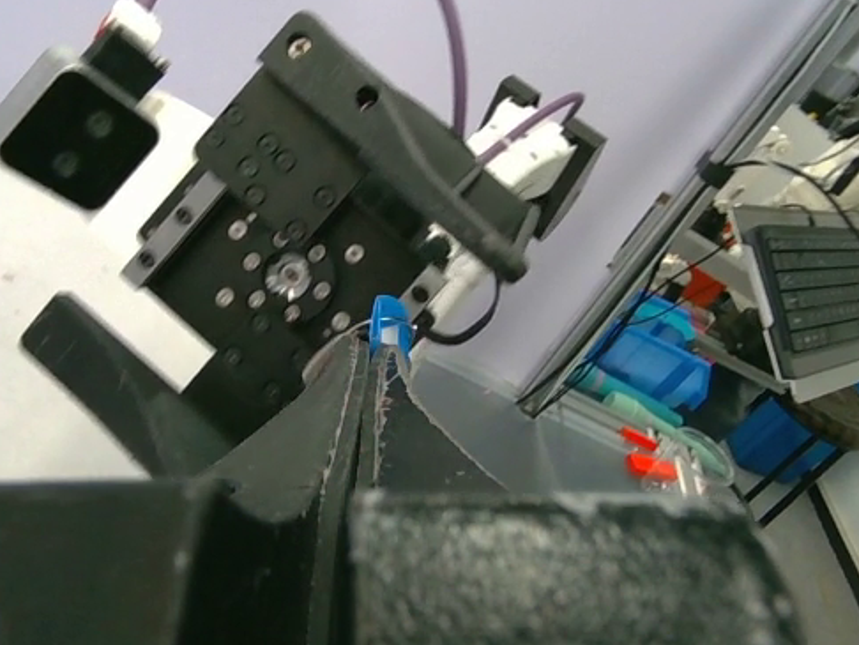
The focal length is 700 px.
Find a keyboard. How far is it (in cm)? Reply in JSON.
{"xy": [828, 288], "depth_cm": 70.8}
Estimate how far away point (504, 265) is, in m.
0.173
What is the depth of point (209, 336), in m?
0.240
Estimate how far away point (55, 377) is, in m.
0.214
